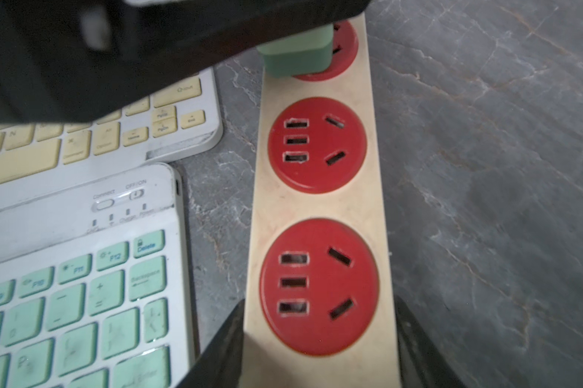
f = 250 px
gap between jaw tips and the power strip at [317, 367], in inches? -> About 1.0 inches.
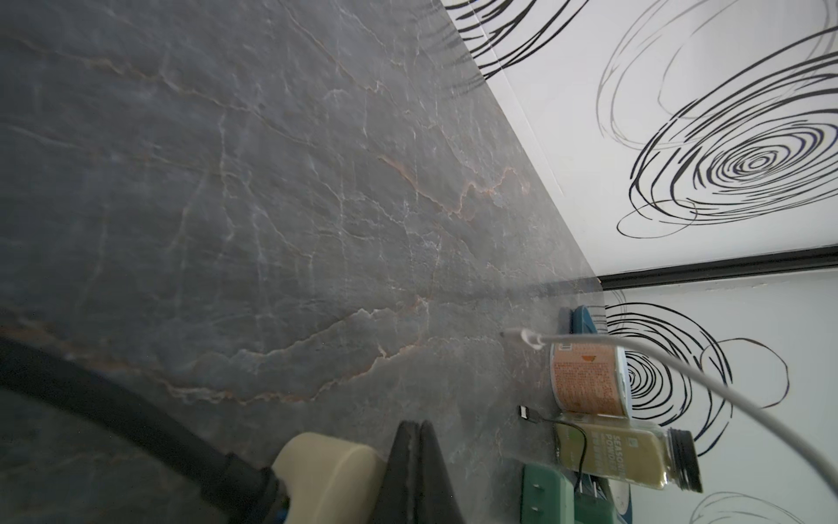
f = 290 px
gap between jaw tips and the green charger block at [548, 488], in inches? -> About 7.1 inches.
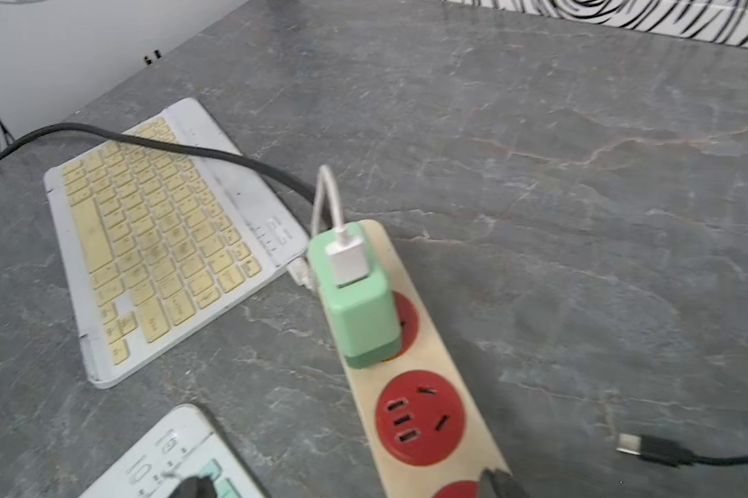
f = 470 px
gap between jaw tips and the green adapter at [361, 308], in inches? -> About 3.4 inches.
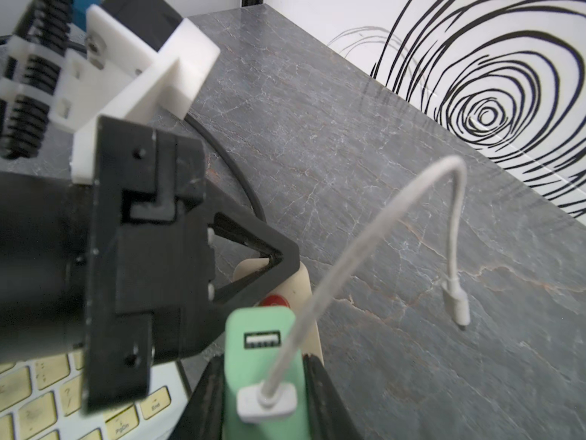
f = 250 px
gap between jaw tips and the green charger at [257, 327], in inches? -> About 0.8 inches.
